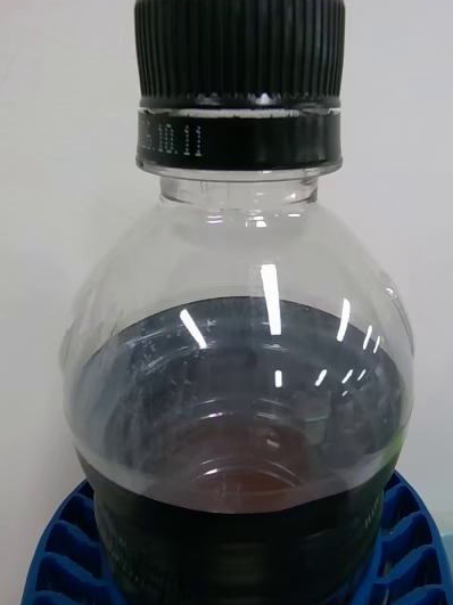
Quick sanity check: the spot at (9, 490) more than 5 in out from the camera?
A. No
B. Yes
B. Yes
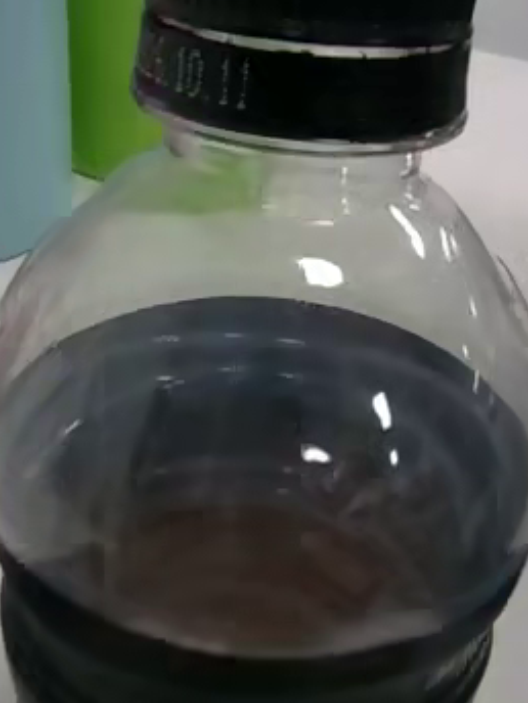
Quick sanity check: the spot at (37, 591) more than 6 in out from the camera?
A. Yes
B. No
B. No
